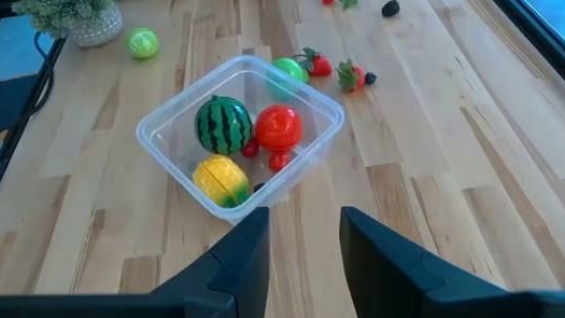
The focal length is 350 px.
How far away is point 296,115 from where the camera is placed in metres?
0.401

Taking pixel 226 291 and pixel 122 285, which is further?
pixel 122 285

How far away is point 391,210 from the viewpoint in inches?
13.97

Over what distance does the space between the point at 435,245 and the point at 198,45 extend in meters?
0.450

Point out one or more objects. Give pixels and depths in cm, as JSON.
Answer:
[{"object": "dark-striped green fruit", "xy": [222, 125], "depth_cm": 36.8}]

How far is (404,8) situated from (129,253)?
53.2cm

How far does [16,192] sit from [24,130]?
11.3 centimetres

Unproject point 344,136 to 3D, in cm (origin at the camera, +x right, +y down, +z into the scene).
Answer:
(7.3, -2.7, 41.4)

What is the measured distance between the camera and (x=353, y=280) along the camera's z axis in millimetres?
91

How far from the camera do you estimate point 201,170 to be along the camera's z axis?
36.1 centimetres

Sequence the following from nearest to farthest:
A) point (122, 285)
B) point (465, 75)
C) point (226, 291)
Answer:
point (226, 291), point (122, 285), point (465, 75)

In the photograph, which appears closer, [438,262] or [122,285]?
[438,262]

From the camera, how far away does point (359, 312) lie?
88mm

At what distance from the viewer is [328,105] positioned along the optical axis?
1.178ft

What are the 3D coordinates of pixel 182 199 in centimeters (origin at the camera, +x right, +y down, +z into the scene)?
(-11.1, 4.5, 38.3)

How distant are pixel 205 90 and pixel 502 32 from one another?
16.81 inches

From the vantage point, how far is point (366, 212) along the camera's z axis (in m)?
0.357

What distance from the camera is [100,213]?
0.380 metres
